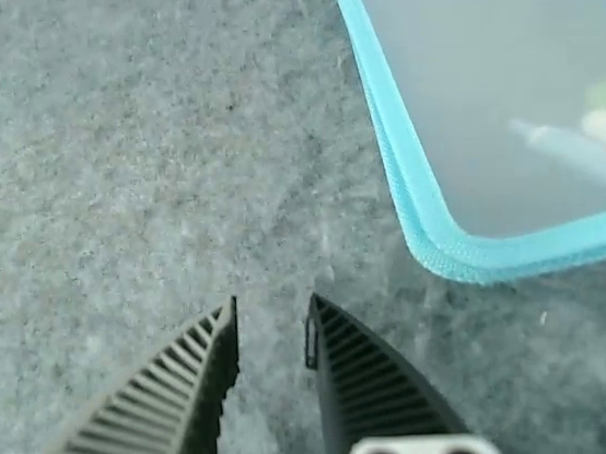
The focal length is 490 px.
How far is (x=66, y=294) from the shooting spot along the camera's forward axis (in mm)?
231

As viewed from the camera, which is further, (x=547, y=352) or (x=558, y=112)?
(x=558, y=112)

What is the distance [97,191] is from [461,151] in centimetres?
18.2

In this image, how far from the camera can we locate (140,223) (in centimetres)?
24.0

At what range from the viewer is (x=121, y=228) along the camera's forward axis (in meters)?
0.241

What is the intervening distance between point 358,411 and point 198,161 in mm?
184

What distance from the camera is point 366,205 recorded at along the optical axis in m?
0.207

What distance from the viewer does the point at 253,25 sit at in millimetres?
291

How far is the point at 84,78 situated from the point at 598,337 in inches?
12.21

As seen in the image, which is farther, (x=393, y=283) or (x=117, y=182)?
(x=117, y=182)

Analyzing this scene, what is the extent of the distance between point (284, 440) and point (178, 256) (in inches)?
3.72

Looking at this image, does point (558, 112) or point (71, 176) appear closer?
point (558, 112)

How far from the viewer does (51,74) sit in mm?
328

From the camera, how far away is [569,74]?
0.209 metres

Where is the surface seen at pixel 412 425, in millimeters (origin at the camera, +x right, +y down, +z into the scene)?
(19, 34, 85)

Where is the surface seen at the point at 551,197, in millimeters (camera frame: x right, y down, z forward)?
(92, -11, 187)

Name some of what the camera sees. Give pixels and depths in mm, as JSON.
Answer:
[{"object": "grey desk", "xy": [102, 130], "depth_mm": 284}]

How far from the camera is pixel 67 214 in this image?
0.843 feet
